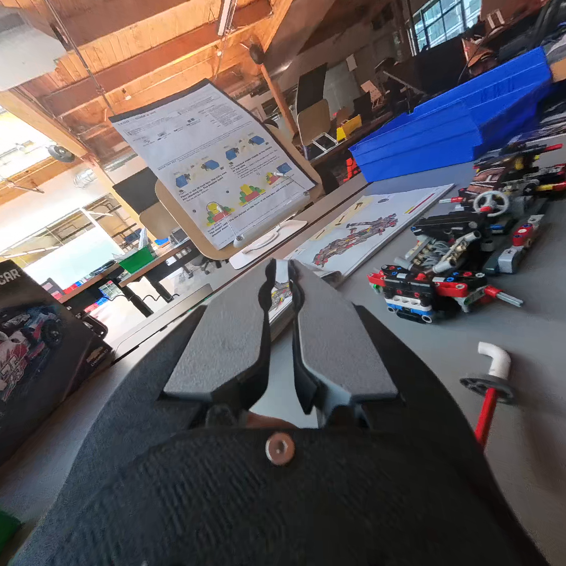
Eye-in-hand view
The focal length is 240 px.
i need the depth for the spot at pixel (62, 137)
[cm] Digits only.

404.0

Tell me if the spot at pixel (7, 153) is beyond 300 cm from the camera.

Yes

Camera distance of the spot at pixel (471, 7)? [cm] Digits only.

433.0

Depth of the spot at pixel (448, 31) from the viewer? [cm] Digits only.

471.9

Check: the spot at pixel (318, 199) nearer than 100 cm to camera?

No

